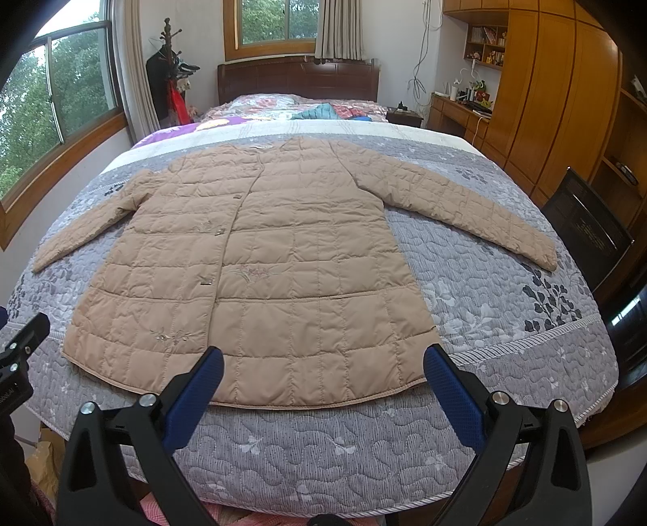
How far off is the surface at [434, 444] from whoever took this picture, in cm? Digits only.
17.1
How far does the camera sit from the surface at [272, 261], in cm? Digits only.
28.5
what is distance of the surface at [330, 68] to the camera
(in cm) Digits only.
201.0
